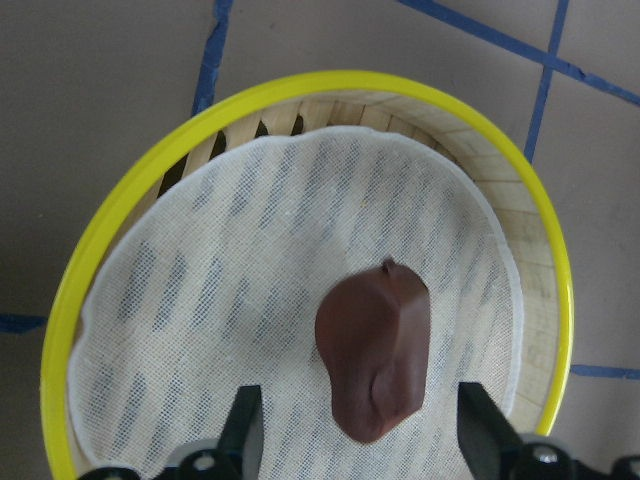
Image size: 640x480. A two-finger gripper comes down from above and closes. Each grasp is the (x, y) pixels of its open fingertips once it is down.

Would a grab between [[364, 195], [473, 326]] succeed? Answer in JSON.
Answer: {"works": false, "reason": "slips"}

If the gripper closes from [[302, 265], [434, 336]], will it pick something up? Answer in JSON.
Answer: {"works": true}

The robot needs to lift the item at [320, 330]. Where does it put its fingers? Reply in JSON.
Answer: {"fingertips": [[279, 298], [436, 320]]}

